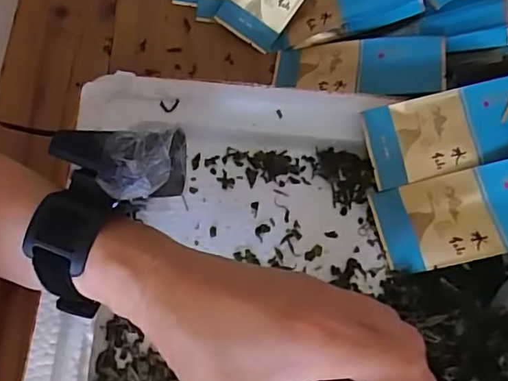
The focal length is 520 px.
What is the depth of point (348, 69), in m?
0.40
